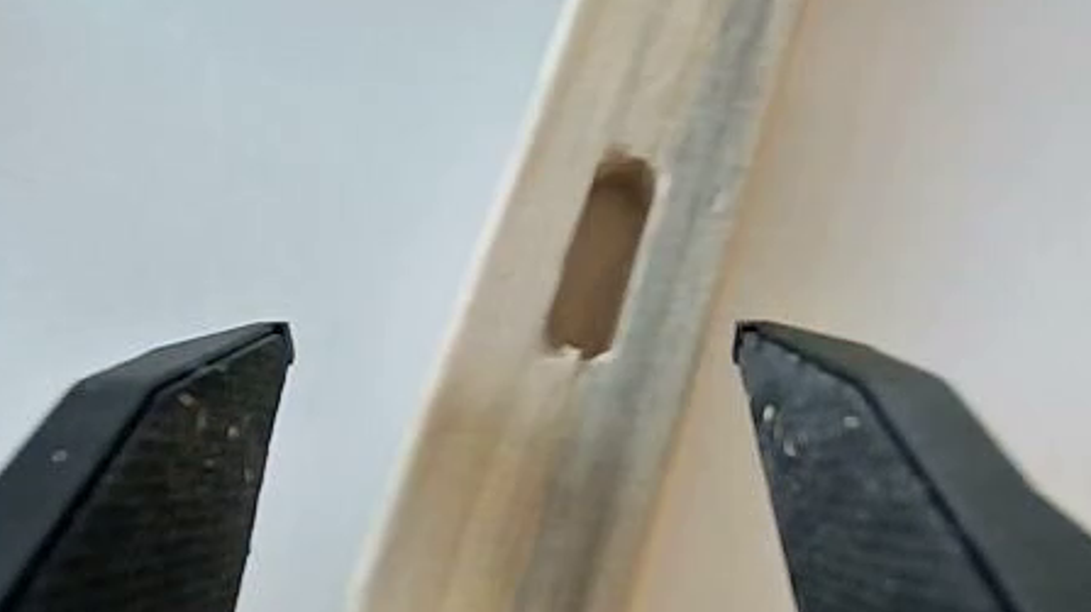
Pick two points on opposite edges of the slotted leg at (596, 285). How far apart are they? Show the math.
Real span ≈ 3.4 cm
Opposite edges: (486, 246), (709, 326)
Span in pixels = √((709 - 486)² + (326 - 246)²) = 237 px
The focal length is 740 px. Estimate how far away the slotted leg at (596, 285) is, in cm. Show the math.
Distance = focal length · real span / span in pixels = 740 · 3.4 / 237 = 10.6 cm
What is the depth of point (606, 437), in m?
0.102
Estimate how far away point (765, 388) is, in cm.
9.1
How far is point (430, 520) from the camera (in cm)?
9.8
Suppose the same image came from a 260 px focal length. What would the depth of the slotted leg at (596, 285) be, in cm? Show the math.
Distance = focal length · real span / span in pixels = 260 · 3.4 / 237 = 3.7 cm
